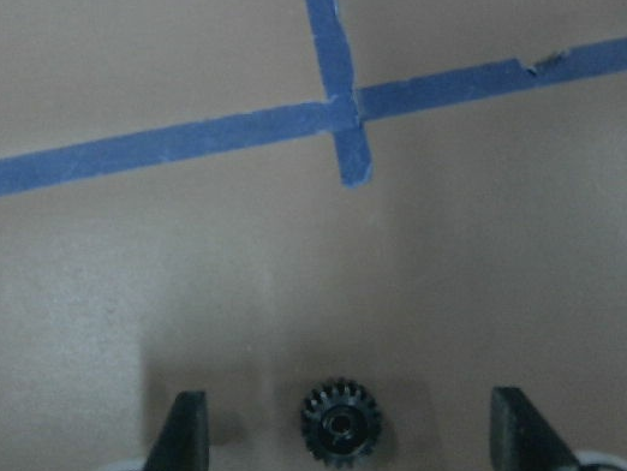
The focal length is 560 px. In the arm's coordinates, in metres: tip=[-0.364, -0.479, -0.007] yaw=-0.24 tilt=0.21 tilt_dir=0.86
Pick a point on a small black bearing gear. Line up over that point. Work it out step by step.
Small black bearing gear: pixel (341, 417)
Going straight down, the gripper lands at: (346, 409)
Error right in the picture ≈ -0.002 m
Error up in the picture ≈ 0.000 m
Picture right, in the arm's axes = (cos(yaw), sin(yaw)) = (cos(-0.24), sin(-0.24)) = (0.971, -0.238)
Picture up, in the arm's axes = (-sin(yaw), cos(yaw)) = (0.238, 0.971)
Move = error right · picture right + error up · picture up = -0.002 · (0.971, -0.238) + 0.000 · (0.238, 0.971) = (-0.002, 0.000) m
Goal = tip + move = (-0.364, -0.479) + (-0.002, 0.000) = (-0.366, -0.479) m
Length of the move = √((-0.002)² + 0.000²) = 0.002 m
Lined up already (within 0.02 m)? 0.002 < 0.02, so yes
